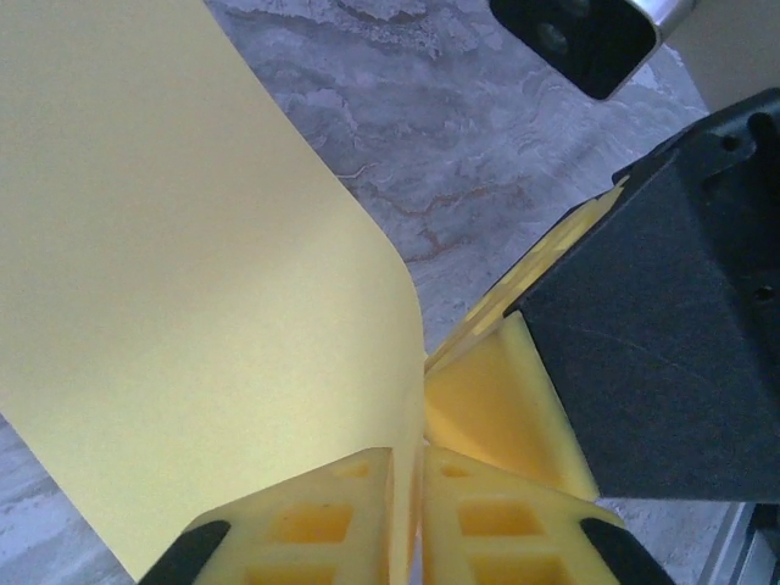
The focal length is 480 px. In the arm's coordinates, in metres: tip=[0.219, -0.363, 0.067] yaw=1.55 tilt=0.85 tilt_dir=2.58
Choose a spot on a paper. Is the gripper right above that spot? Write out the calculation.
Paper: at (212, 326)
Where the gripper would land: (313, 455)
Error right in the image ≈ -0.030 m
Error up in the image ≈ 0.034 m
Image right, in the arm's axes = (cos(yaw), sin(yaw)) = (cos(1.55), sin(1.55)) = (0.021, 1.000)
Image up, in the arm's axes = (-sin(yaw), cos(yaw)) = (-1.000, 0.021)
Move = error right · image right + error up · image up = -0.030 · (0.021, 1.000) + 0.034 · (-1.000, 0.021) = (-0.035, -0.029) m
Target = tip + move = (0.219, -0.363) + (-0.035, -0.029) = (0.184, -0.392) m
Distance to move = √((-0.035)² + (-0.029)²) = 0.045 m
Lined up (within 0.02 m)? 0.045 ≥ 0.02, so no
